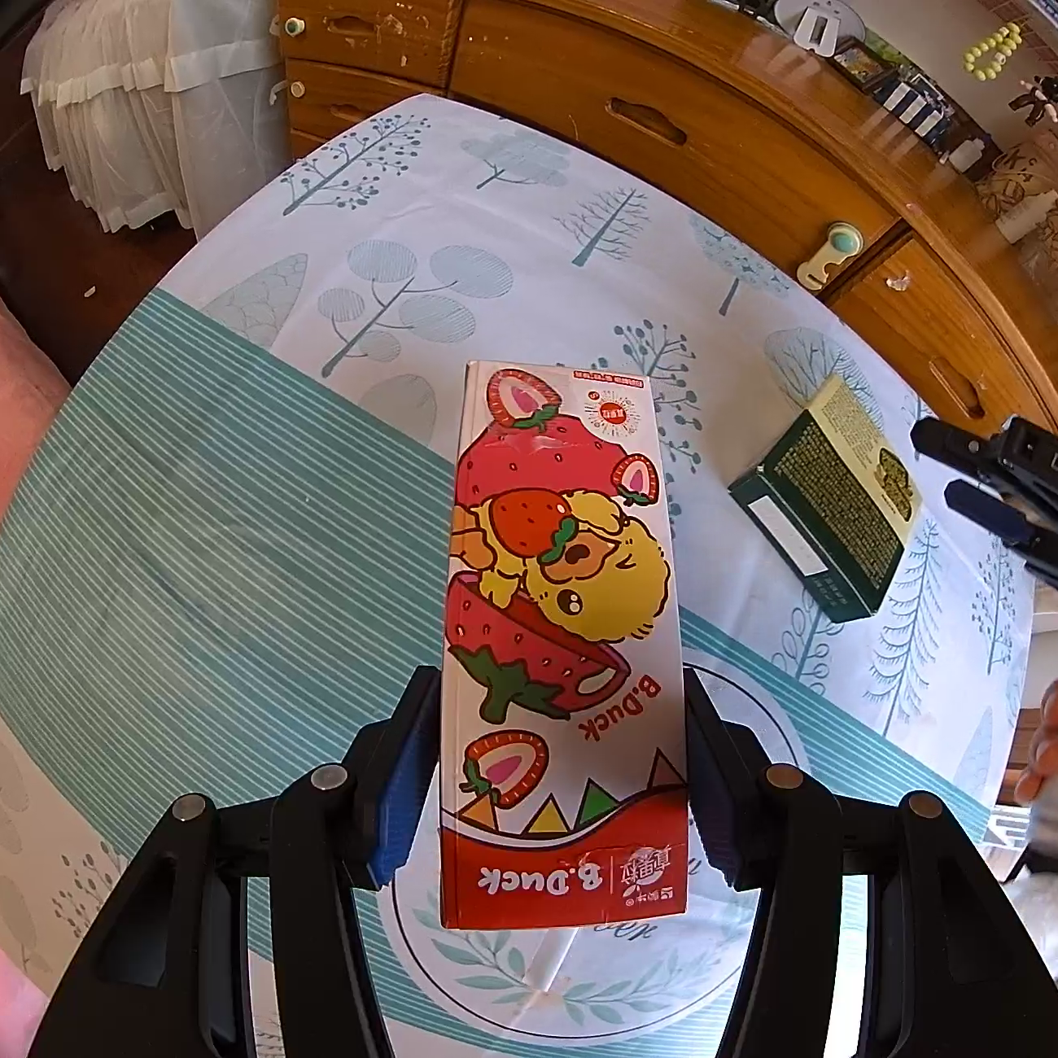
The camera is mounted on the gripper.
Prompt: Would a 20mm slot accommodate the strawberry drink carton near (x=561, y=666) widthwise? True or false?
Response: false

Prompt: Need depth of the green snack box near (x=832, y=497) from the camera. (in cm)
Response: approximately 20.2cm

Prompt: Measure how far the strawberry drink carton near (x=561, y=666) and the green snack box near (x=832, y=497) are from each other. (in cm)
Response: approximately 17.0cm

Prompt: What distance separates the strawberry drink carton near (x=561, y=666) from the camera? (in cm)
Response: approximately 9.9cm

